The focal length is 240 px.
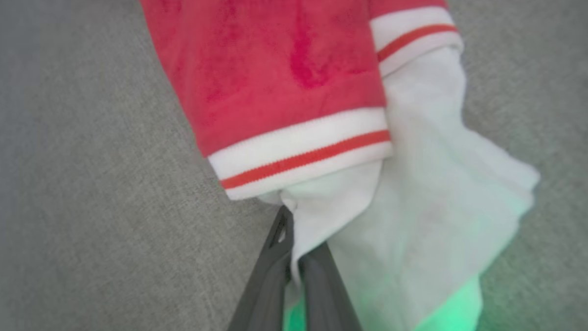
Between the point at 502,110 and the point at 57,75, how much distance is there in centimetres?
21.6

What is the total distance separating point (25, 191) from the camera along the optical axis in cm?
11.7

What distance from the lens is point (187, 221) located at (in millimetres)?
99

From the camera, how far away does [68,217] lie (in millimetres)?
109

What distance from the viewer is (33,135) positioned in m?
0.121

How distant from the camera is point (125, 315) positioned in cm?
9.8

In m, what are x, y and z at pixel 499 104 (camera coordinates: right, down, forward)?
(0.082, -0.024, 0.094)

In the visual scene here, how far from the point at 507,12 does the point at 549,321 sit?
0.126 meters

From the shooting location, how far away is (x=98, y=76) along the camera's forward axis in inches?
4.63

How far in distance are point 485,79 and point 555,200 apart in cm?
5.2

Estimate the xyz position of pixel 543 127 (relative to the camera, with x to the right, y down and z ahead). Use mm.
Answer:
(97, -15, 91)

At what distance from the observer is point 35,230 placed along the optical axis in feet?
0.368

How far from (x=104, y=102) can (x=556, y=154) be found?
198mm

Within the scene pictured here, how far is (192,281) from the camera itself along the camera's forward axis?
3.75 inches

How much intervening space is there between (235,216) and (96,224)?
68 mm

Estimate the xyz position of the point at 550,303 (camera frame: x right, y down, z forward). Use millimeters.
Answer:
(89, 48, 78)

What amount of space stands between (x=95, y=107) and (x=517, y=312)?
196mm

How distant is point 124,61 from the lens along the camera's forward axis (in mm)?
116
